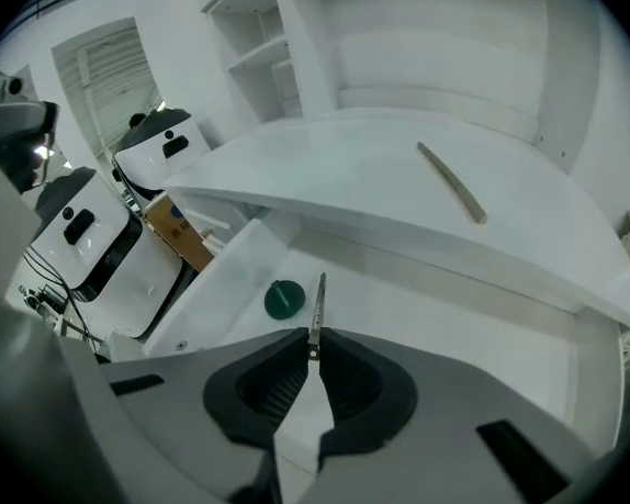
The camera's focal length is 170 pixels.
the surface at (389, 197) distance from viewpoint = 11.5cm
the surface at (189, 305) distance from lens = 14.9cm
viewer distance to the surface at (262, 157) = 23.6cm
farthest of the surface at (173, 348) and the surface at (459, 275) = the surface at (459, 275)
